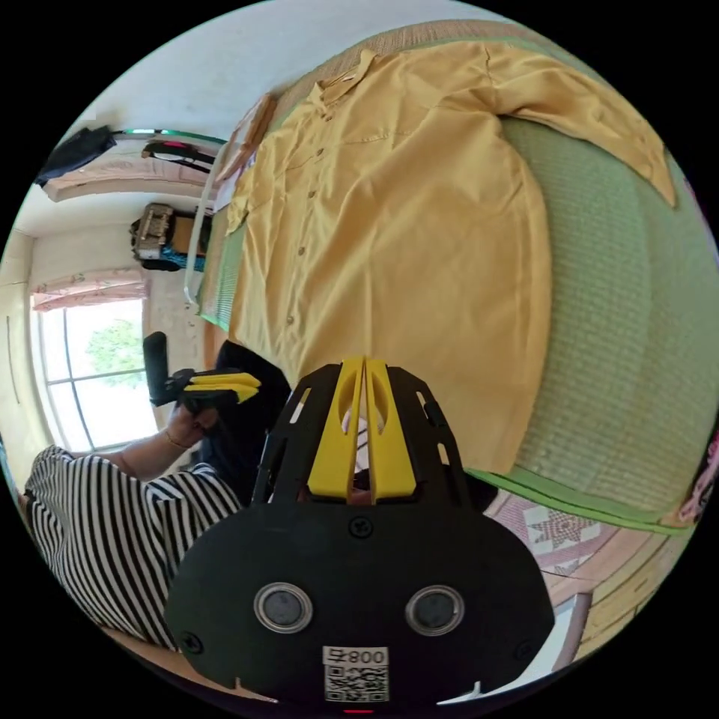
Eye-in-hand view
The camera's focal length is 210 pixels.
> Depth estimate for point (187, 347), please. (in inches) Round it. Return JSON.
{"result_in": 83}
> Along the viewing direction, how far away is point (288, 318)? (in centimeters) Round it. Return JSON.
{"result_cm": 29}
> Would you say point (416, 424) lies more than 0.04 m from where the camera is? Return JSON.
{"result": true}
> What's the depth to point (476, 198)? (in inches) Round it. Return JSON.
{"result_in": 5}
